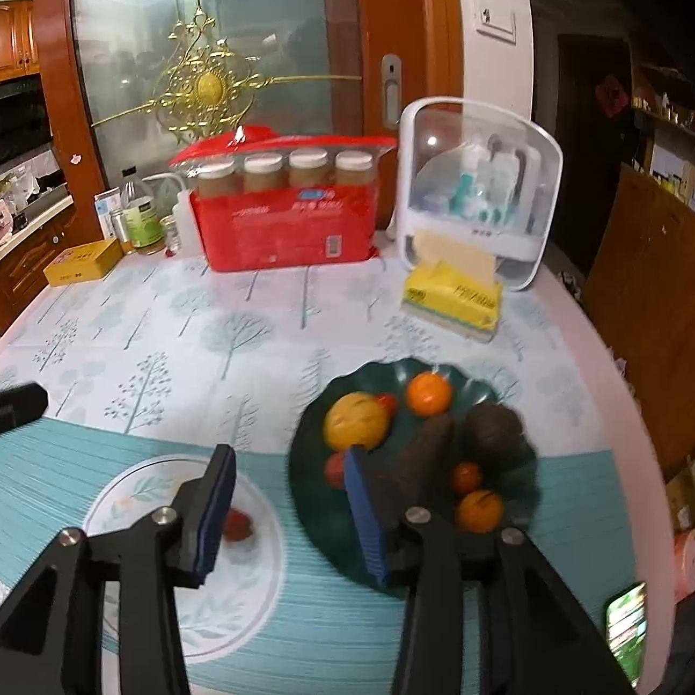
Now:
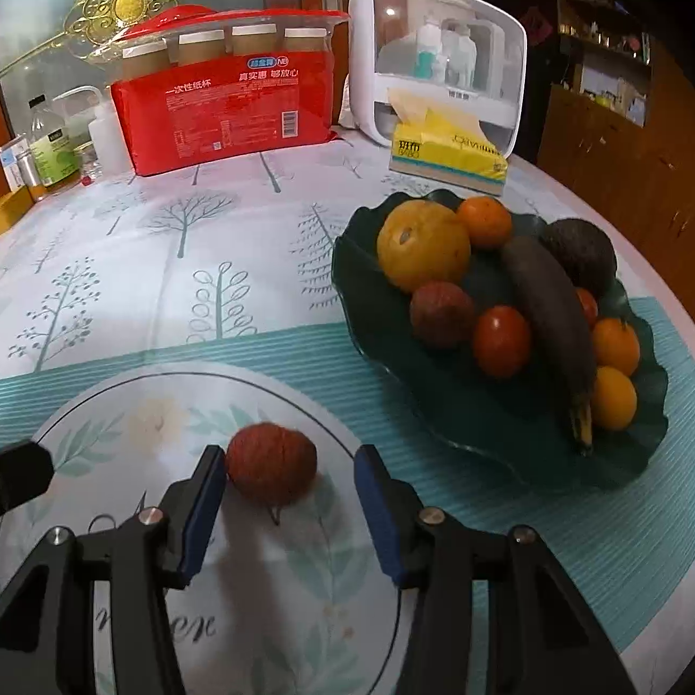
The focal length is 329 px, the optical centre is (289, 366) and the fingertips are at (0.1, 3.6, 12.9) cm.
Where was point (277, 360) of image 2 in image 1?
[257, 472]
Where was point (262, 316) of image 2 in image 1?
[257, 442]
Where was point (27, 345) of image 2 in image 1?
[119, 411]
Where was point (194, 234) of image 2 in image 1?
[235, 360]
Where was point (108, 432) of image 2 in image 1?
[164, 484]
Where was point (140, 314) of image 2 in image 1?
[192, 417]
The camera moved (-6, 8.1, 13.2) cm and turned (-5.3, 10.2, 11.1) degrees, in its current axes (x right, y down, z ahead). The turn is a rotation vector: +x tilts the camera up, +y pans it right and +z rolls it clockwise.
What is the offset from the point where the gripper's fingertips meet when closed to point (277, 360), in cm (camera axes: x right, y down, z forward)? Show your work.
Match in image 1: (257, 472)
Lens distortion: small
Corrected for the turn = (257, 472) rotated by (5.3, -10.2, -11.1) degrees = (217, 452)
Parallax in y = 452 - 360 = 92 px
Pixels from centre = 452 - 366 = 86 px
Depth = (focal length * move down - pixels from centre * move ahead) / parallax = (329 * 8.1 - 86 * 13.2) / 92 = (2664.9 - 1135.2) / 92 = 1529.7 / 92 = 16.6 cm
Right of the camera = (x - centre x) * depth / focal length = (277 - 289) * 16.6 / 329 = -0.6 cm
Down from the camera = (y - centre y) * depth / focal length = (360 - 366) * 16.6 / 329 = -0.3 cm
From the fingertips = (right, down, depth) - fingertips = (-0.6, -0.3, 16.6) - (0.1, 3.6, 12.9) = (-0.7, -3.9, 3.7) cm
Between the fingers? no
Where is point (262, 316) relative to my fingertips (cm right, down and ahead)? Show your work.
Match in image 1: (257, 442)
Lens distortion: small
Corrected for the turn = (257, 442) rotated by (5.3, -10.2, -11.1) degrees = (210, 423)
Parallax in y = 423 - 316 = 107 px
Pixels from centre = 423 - 366 = 57 px
Depth = (focal length * move down - pixels from centre * move ahead) / parallax = (329 * 8.1 - 57 * 13.2) / 107 = (2664.9 - 752.4) / 107 = 1912.5 / 107 = 17.9 cm
Right of the camera = (x - centre x) * depth / focal length = (262 - 289) * 17.9 / 329 = -1.5 cm
Down from the camera = (y - centre y) * depth / focal length = (316 - 366) * 17.9 / 329 = -2.7 cm
From the fingertips = (right, down, depth) - fingertips = (-1.5, -2.7, 17.9) - (0.1, 3.6, 12.9) = (-1.6, -6.3, 5.0) cm
Between the fingers? no
